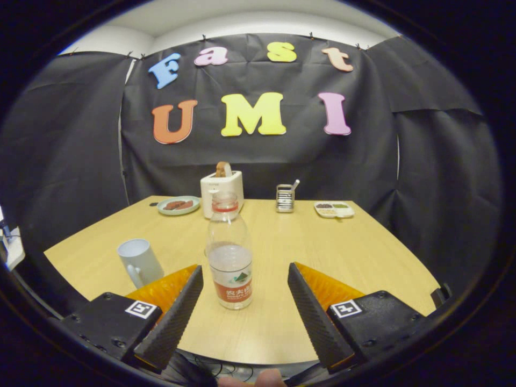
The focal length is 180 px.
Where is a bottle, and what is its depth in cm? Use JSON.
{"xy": [229, 250], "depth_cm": 21.7}
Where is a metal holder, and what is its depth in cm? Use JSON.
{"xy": [284, 196], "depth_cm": 69.8}
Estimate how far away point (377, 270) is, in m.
0.300
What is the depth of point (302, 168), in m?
0.867
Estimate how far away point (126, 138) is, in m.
1.032
